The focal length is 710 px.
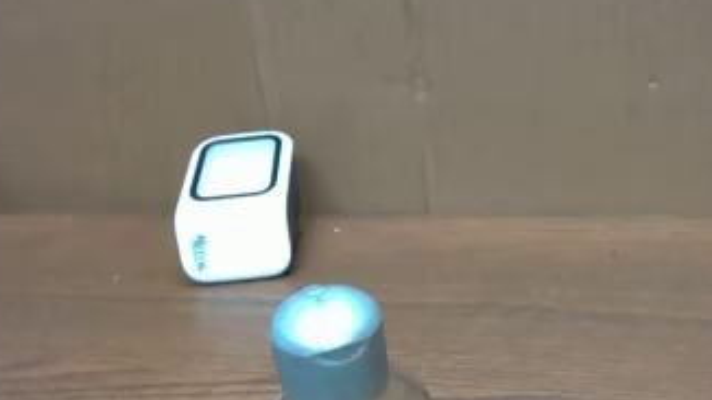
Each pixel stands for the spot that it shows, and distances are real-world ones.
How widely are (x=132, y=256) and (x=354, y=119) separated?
238 millimetres

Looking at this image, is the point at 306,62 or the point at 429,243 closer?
the point at 429,243

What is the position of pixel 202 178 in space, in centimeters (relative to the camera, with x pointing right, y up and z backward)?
(-12.6, 1.7, -60.3)

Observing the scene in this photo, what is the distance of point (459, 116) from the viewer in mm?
613

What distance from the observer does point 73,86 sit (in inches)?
29.14

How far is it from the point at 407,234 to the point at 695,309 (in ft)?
0.82

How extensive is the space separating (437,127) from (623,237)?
0.18m

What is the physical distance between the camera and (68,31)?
71.6 centimetres

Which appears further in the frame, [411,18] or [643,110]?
[411,18]

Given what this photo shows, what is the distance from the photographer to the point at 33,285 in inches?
24.73

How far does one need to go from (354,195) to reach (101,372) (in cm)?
28.4

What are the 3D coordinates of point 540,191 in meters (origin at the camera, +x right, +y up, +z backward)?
(0.163, 0.007, -0.614)

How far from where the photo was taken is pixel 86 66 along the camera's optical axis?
72.5 cm

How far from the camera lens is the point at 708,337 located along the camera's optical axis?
0.42 metres

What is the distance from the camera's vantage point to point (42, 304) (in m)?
0.59

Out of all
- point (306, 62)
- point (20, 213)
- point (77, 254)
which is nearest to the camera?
point (306, 62)

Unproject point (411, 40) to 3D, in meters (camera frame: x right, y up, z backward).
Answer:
(0.049, 0.134, -0.603)

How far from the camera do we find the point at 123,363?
0.49 metres

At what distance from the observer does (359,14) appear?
0.61 m

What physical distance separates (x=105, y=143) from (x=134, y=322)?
0.27m

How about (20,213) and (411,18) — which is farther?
(20,213)

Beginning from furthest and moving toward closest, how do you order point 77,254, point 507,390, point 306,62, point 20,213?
point 20,213 > point 77,254 > point 306,62 > point 507,390

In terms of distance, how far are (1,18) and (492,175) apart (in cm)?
50.9
